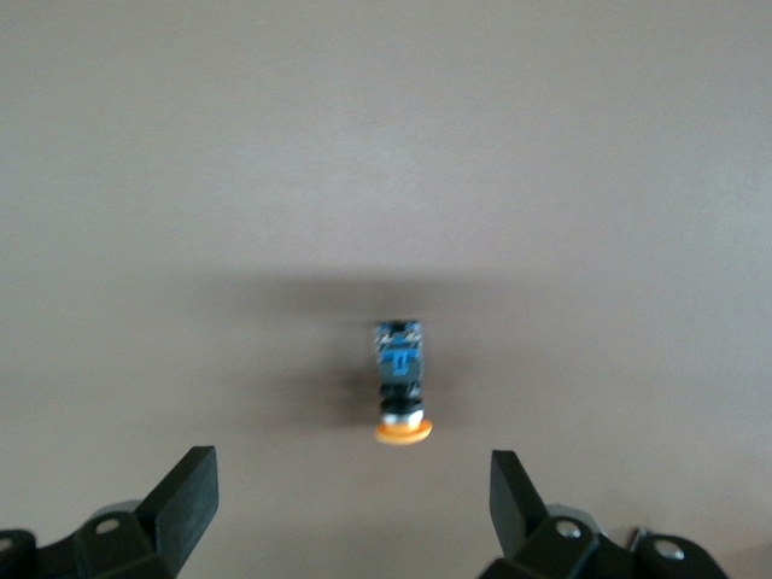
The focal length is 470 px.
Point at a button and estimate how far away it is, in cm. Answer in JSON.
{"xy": [401, 391], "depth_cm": 31.3}
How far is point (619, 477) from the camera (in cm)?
36.1
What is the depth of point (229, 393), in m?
0.336
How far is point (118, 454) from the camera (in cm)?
33.8
